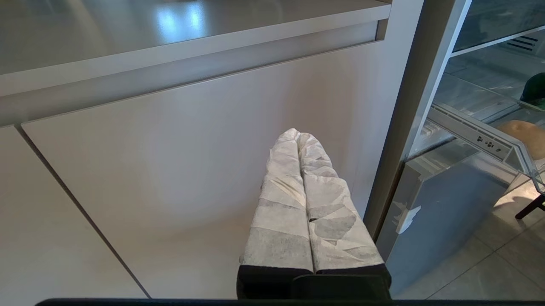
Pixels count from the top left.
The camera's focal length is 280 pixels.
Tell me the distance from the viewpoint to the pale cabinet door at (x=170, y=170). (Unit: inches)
13.8 in.
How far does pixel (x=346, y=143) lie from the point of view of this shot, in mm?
549 mm.
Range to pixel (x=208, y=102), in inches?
13.0 in.
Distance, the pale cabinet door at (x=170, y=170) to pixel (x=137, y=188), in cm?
4.4 cm.
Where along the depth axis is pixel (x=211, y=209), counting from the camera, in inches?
17.1 in.
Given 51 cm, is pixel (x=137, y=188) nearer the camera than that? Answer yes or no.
Yes.
